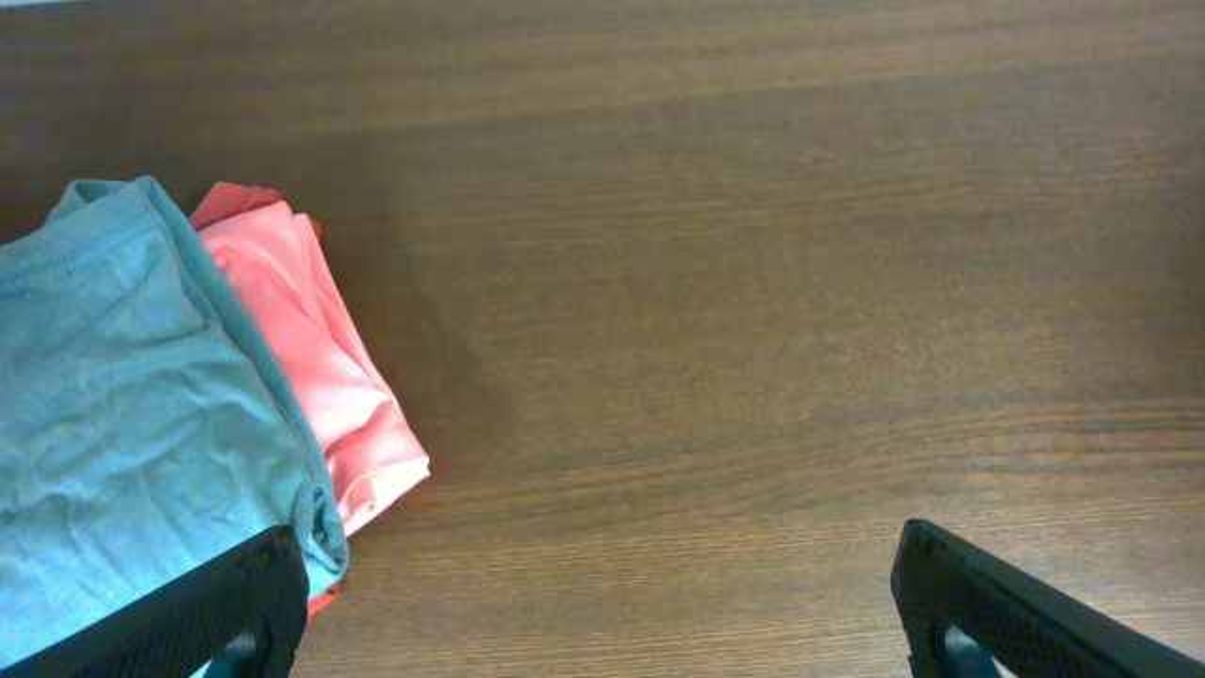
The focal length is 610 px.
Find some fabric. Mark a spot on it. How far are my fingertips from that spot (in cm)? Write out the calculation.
Where the fingertips would meet: pixel (597, 557), depth ≈ 9.5 cm
Fabric: pixel (260, 243), depth ≈ 31.5 cm
Forward = object depth - fingertip depth = 31.5 - 9.5 = 22.0 cm
Right of the fingertips ≈ -17.7 cm
Down from the fingertips ≈ -8.4 cm
Distance = sqrt(forward^2 + right^2 + down^2) = sqrt(22.0^2 + (-17.7)^2 + (-8.4)^2) = 29.5 cm
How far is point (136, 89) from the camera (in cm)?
43.4
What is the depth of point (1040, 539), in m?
0.314
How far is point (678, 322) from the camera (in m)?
0.361
